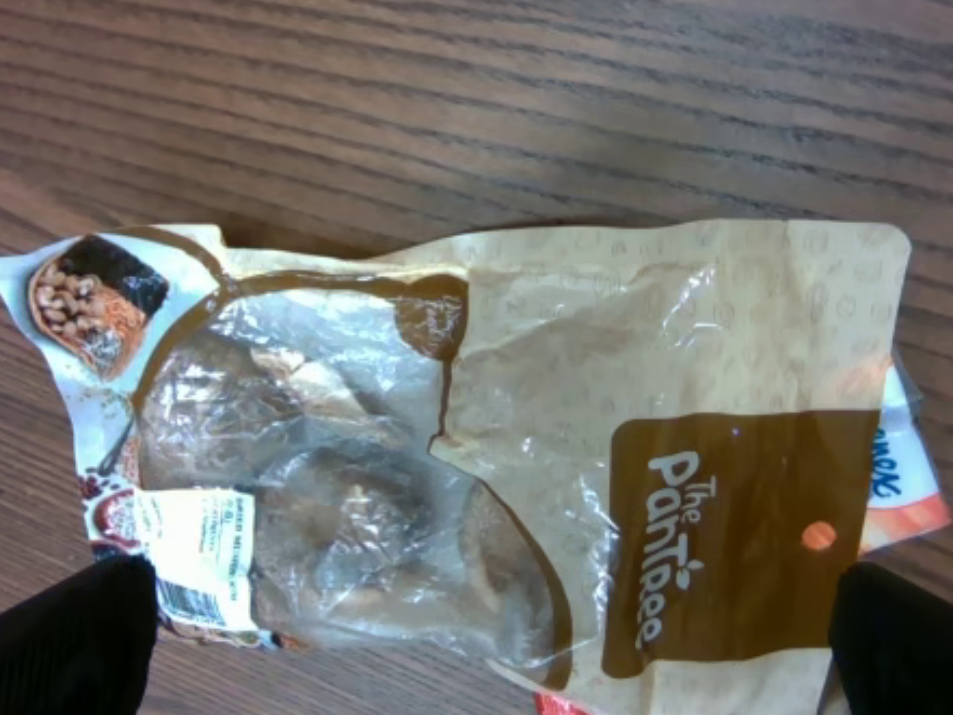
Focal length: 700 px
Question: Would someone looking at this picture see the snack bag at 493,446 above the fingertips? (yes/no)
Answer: Yes.

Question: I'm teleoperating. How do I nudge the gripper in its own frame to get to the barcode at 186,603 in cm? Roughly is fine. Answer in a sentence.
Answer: Relative to the jaws and in their own frame, the barcode at 186,603 is 9 centimeters left, 9 centimeters down and 8 centimeters forward.

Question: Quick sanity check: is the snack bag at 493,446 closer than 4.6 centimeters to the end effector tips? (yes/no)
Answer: no

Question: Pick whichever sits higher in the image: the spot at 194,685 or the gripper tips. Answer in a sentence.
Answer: The gripper tips are higher in the image.

